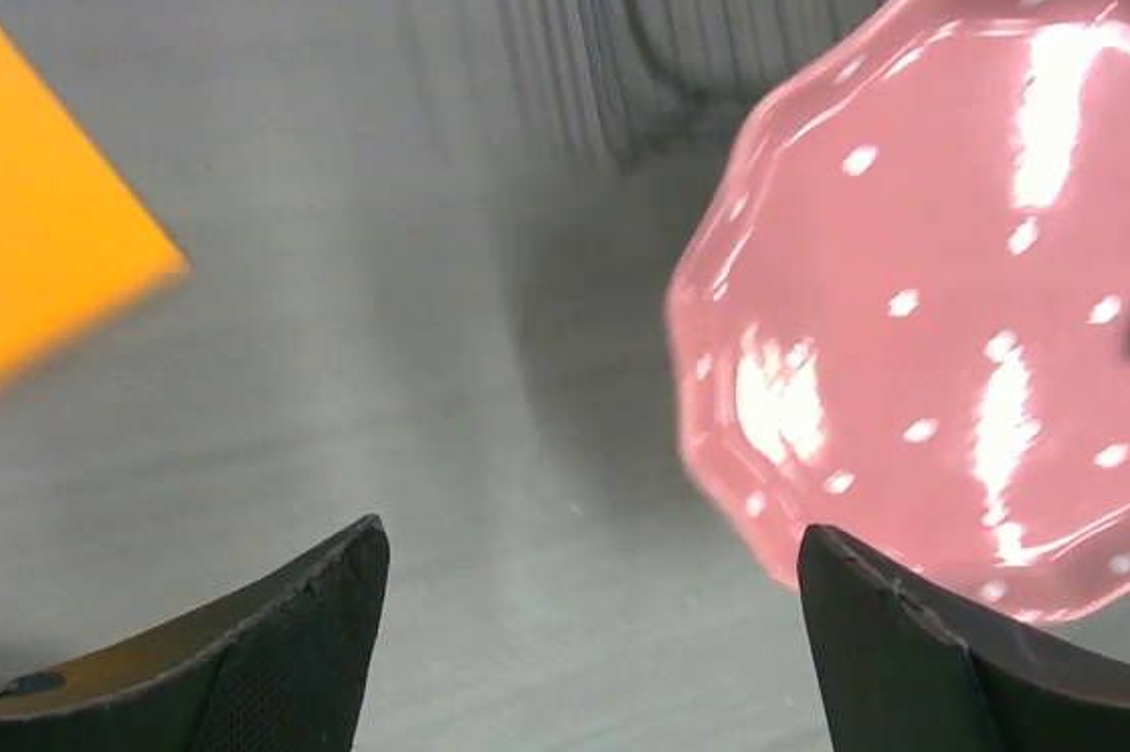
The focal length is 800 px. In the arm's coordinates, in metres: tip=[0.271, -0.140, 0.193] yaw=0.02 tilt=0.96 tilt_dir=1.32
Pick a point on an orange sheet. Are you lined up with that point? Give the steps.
Orange sheet: at (65, 247)
Going straight down, the gripper lands at: (441, 495)
Gap right in the picture ~ -0.135 m
Gap up in the picture ~ 0.092 m
Picture right, in the arm's axes = (cos(yaw), sin(yaw)) = (cos(0.02), sin(0.02)) = (1.000, 0.020)
Picture up, in the arm's axes = (-sin(yaw), cos(yaw)) = (-0.020, 1.000)
Move = gap right * picture right + gap up * picture up = -0.135 * (1.000, 0.020) + 0.092 * (-0.020, 1.000) = (-0.137, 0.089) m
Target = tip + move = (0.271, -0.140) + (-0.137, 0.089) = (0.134, -0.051) m
Length of the move = sqrt((-0.137)**2 + 0.089**2) = 0.163 m
Lined up (within 0.02 m)? 0.163 >= 0.02, so no
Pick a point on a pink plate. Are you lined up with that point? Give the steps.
Pink plate: at (951, 221)
Going straight down, the gripper lands at: (441, 495)
Gap right in the picture ~ 0.121 m
Gap up in the picture ~ 0.084 m
Picture right, in the arm's axes = (cos(yaw), sin(yaw)) = (cos(0.02), sin(0.02)) = (1.000, 0.020)
Picture up, in the arm's axes = (-sin(yaw), cos(yaw)) = (-0.020, 1.000)
Move = gap right * picture right + gap up * picture up = 0.121 * (1.000, 0.020) + 0.084 * (-0.020, 1.000) = (0.119, 0.086) m
Target = tip + move = (0.271, -0.140) + (0.119, 0.086) = (0.390, -0.054) m
Length of the move = sqrt(0.119**2 + 0.086**2) = 0.147 m
Lined up (within 0.02 m)? 0.147 >= 0.02, so no
